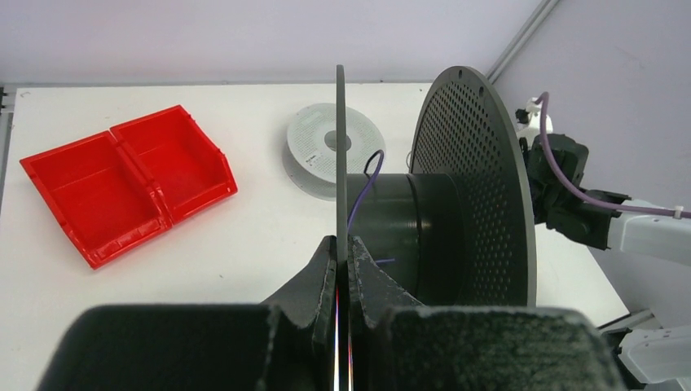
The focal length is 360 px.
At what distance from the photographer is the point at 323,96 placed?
83.5 centimetres

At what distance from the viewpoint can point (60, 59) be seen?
635 mm

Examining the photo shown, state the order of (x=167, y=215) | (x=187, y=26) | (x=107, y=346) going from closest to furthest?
1. (x=107, y=346)
2. (x=167, y=215)
3. (x=187, y=26)

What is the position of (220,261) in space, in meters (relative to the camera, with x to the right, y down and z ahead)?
(-0.213, 0.102, 0.579)

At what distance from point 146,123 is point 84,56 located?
21.1cm

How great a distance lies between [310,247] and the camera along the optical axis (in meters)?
0.64

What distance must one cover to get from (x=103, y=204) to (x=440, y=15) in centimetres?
79.3

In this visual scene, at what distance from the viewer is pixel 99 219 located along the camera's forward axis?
0.56 meters

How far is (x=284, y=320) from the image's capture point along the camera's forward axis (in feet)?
0.12

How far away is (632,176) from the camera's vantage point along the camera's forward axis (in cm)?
74.8

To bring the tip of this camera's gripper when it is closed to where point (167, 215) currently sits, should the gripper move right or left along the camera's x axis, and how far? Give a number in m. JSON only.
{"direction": "left", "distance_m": 0.283}

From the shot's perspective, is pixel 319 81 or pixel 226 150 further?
pixel 319 81

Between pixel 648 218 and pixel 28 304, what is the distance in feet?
2.71

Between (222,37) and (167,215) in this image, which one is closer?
(167,215)

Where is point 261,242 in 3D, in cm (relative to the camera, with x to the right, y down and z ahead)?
(-15.3, 7.4, 61.5)

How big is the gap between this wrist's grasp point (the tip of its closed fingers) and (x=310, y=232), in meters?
0.51

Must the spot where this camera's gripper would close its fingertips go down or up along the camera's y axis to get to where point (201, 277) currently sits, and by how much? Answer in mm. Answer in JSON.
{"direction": "down", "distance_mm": 105}

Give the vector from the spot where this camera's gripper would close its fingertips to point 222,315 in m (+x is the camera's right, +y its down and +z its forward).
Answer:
(-0.010, -0.008, -0.117)

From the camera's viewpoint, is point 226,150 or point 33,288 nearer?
point 33,288

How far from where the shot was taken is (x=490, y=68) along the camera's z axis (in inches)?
41.02

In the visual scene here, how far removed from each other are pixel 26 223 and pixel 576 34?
1149 mm

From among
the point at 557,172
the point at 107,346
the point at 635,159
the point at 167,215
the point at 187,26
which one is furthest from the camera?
the point at 635,159

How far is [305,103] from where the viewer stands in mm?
807

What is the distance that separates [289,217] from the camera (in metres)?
0.65

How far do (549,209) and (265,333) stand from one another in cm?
55.1

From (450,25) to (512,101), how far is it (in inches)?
11.96

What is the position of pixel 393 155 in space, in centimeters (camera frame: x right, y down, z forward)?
(9.7, -9.9, 80.0)
